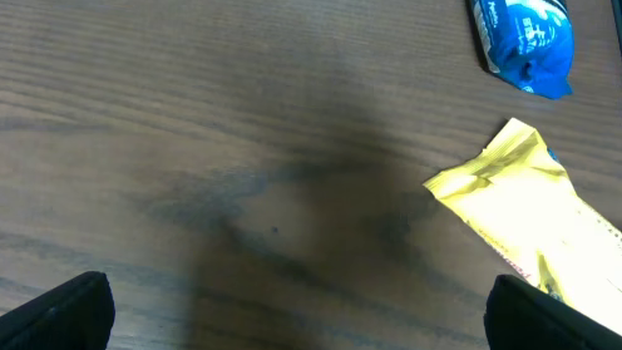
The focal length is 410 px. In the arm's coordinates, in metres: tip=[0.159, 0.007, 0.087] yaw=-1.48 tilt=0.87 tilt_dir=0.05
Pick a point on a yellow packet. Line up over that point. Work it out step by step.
Yellow packet: at (576, 237)
Going straight down, the gripper lands at: (284, 312)
Gap right in the image ≈ 0.122 m
Gap up in the image ≈ 0.028 m
Image right, in the arm's axes = (cos(yaw), sin(yaw)) = (cos(-1.48), sin(-1.48)) = (0.091, -0.996)
Image up, in the arm's axes = (-sin(yaw), cos(yaw)) = (0.996, 0.091)
Move = gap right * image right + gap up * image up = 0.122 * (0.091, -0.996) + 0.028 * (0.996, 0.091) = (0.039, -0.119) m
New position = tip + move = (0.159, 0.007) + (0.039, -0.119) = (0.198, -0.112) m
Distance to move = sqrt(0.039^2 + (-0.119)^2) = 0.125 m
Lined up to begin with (within 0.02 m)? 0.125 >= 0.02, so no
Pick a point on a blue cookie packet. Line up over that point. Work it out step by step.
Blue cookie packet: at (516, 1)
Going straight down, the gripper lands at: (284, 312)
Gap right in the image ≈ 0.119 m
Gap up in the image ≈ 0.152 m
Image right, in the arm's axes = (cos(yaw), sin(yaw)) = (cos(-1.48), sin(-1.48)) = (0.091, -0.996)
Image up, in the arm's axes = (-sin(yaw), cos(yaw)) = (0.996, 0.091)
Move = gap right * image right + gap up * image up = 0.119 * (0.091, -0.996) + 0.152 * (0.996, 0.091) = (0.162, -0.105) m
New position = tip + move = (0.159, 0.007) + (0.162, -0.105) = (0.321, -0.098) m
Distance to move = sqrt(0.162^2 + (-0.105)^2) = 0.193 m
Lined up to begin with (within 0.02 m)? 0.193 >= 0.02, so no
